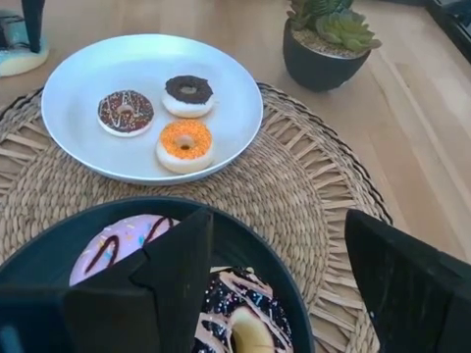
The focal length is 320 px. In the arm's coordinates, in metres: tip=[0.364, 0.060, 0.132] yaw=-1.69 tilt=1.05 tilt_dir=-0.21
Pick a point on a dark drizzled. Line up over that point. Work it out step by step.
Dark drizzled: pixel (244, 309)
Spot straight below the gripper: (250, 307)
Error right in the picture ≈ -0.003 m
Error up in the picture ≈ -0.001 m
Picture right, in the arm's axes = (cos(yaw), sin(yaw)) = (cos(-1.69), sin(-1.69)) = (-0.119, -0.993)
Picture up, in the arm's axes = (-sin(yaw), cos(yaw)) = (0.993, -0.119)
Move = error right · picture right + error up · picture up = -0.003 · (-0.119, -0.993) + (-0.001) · (0.993, -0.119) = (-0.001, 0.003) m
Target = tip + move = (0.364, 0.060) + (-0.001, 0.003) = (0.363, 0.063) m
Length of the move = √((-0.001)² + 0.003²) = 0.003 m
Lined up before the move (within 0.02 m)? 0.003 < 0.02, so yes
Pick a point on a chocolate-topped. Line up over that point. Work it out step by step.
Chocolate-topped: pixel (186, 93)
Spot straight below the gripper: (250, 307)
Error right in the picture ≈ -0.061 m
Error up in the picture ≈ 0.198 m
Picture right, in the arm's axes = (cos(yaw), sin(yaw)) = (cos(-1.69), sin(-1.69)) = (-0.119, -0.993)
Picture up, in the arm's axes = (-sin(yaw), cos(yaw)) = (0.993, -0.119)
Move = error right · picture right + error up · picture up = -0.061 · (-0.119, -0.993) + 0.198 · (0.993, -0.119) = (0.204, 0.037) m
Target = tip + move = (0.364, 0.060) + (0.204, 0.037) = (0.568, 0.097) m
Length of the move = √(0.204² + 0.037²) = 0.207 m
Lined up before the move (within 0.02 m)? 0.207 ≥ 0.02, so no
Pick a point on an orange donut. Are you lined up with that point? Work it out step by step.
Orange donut: pixel (185, 143)
Spot straight below the gripper: (250, 307)
Error right in the picture ≈ -0.054 m
Error up in the picture ≈ 0.140 m
Picture right, in the arm's axes = (cos(yaw), sin(yaw)) = (cos(-1.69), sin(-1.69)) = (-0.119, -0.993)
Picture up, in the arm's axes = (-sin(yaw), cos(yaw)) = (0.993, -0.119)
Move = error right · picture right + error up · picture up = -0.054 · (-0.119, -0.993) + 0.140 · (0.993, -0.119) = (0.145, 0.037) m
Target = tip + move = (0.364, 0.060) + (0.145, 0.037) = (0.509, 0.097) m
Length of the move = √(0.145² + 0.037²) = 0.150 m
Lined up (within 0.02 m)? 0.150 ≥ 0.02, so no
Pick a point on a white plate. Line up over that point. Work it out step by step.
White plate: pixel (78, 128)
Spot straight below the gripper: (250, 307)
Error right in the picture ≈ -0.148 m
Error up in the picture ≈ 0.148 m
Picture right, in the arm's axes = (cos(yaw), sin(yaw)) = (cos(-1.69), sin(-1.69)) = (-0.119, -0.993)
Picture up, in the arm's axes = (-sin(yaw), cos(yaw)) = (0.993, -0.119)
Move = error right · picture right + error up · picture up = -0.148 · (-0.119, -0.993) + 0.148 · (0.993, -0.119) = (0.165, 0.129) m
Target = tip + move = (0.364, 0.060) + (0.165, 0.129) = (0.529, 0.189) m
Length of the move = √(0.165² + 0.129²) = 0.209 m
Lined up before the move (within 0.02 m)? 0.209 ≥ 0.02, so no
